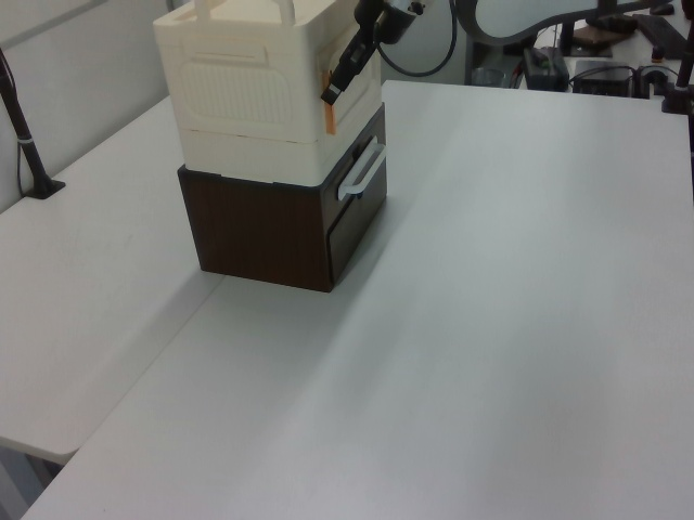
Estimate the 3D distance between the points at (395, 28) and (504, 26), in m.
0.173
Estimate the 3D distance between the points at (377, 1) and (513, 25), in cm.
19.4
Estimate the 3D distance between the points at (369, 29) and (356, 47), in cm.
2.9
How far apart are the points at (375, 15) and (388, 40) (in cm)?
3.9
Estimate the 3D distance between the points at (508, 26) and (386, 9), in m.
0.195
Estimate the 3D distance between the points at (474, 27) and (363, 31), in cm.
17.4
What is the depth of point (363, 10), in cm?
86.9
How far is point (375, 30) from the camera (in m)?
0.872
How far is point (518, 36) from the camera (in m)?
0.765
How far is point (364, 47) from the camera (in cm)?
89.3
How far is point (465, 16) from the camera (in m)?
0.761
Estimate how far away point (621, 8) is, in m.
0.743
